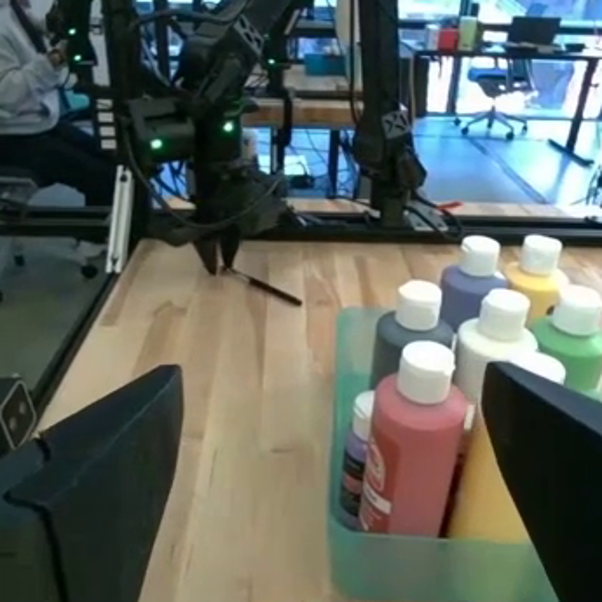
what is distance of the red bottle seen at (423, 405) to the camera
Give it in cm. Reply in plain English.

The red bottle seen at (423, 405) sits 29cm from the camera.

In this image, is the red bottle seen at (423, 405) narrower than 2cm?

No

